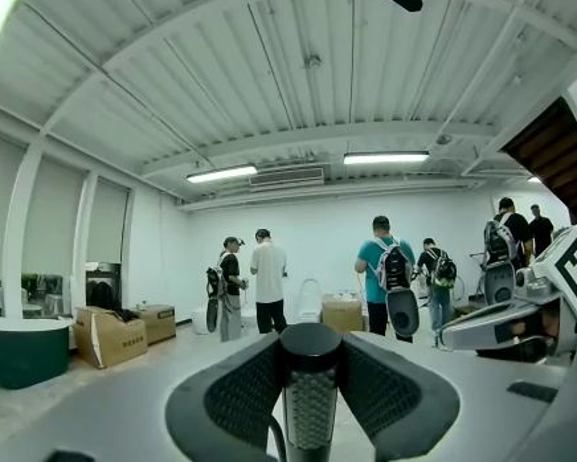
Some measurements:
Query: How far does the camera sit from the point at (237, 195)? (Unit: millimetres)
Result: 3629 mm.
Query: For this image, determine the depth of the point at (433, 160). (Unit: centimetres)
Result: 282.8 cm.
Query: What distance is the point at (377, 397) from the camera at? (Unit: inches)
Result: 2.6 in.
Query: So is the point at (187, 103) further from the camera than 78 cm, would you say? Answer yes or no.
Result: Yes.
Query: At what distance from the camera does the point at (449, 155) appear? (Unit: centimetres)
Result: 250.7 cm.
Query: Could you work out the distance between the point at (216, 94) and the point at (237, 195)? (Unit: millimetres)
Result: 1991 mm.
